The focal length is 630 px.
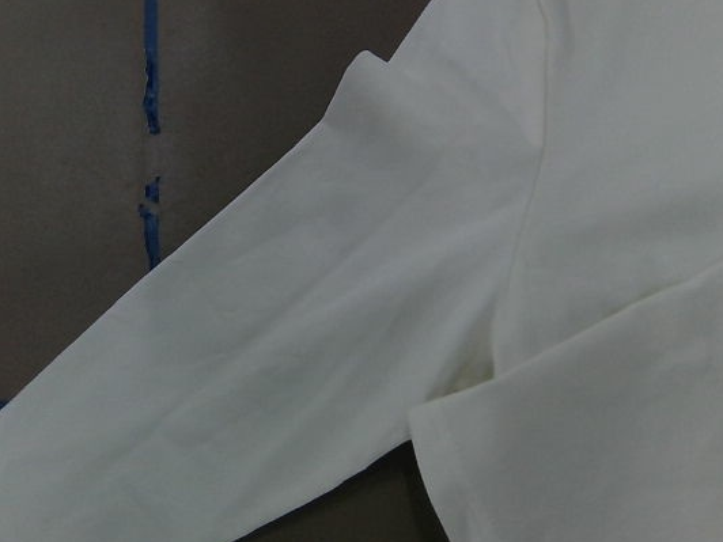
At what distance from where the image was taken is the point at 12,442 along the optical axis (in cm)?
34.5

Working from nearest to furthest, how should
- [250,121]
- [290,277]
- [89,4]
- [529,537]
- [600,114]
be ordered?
1. [529,537]
2. [600,114]
3. [290,277]
4. [250,121]
5. [89,4]

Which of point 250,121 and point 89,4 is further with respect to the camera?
point 89,4

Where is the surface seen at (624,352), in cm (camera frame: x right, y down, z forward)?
(9.9, 3.1, 24.1)

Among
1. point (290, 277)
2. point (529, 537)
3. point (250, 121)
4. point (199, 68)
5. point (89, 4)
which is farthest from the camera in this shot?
point (89, 4)

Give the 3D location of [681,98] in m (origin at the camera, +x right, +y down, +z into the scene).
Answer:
(0.129, -0.069, 0.253)

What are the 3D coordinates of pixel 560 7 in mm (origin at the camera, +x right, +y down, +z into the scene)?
(90, -119, 281)

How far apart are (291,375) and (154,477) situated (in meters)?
0.088

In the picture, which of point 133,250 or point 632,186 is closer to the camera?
point 632,186

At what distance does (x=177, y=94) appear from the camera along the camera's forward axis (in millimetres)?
358

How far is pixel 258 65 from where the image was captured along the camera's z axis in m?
0.340

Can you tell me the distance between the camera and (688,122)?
250 millimetres

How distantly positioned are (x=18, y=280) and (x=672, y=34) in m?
0.367

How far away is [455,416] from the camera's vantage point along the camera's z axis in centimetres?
25.8

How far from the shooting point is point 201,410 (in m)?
0.306

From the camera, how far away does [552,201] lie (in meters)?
0.264

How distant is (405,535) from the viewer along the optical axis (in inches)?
10.15

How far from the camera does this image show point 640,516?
8.99 inches

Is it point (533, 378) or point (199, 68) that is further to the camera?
point (199, 68)

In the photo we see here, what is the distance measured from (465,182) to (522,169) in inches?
0.99

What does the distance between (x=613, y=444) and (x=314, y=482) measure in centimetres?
12.4

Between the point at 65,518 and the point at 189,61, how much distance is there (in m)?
0.256

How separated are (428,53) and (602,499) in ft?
0.681
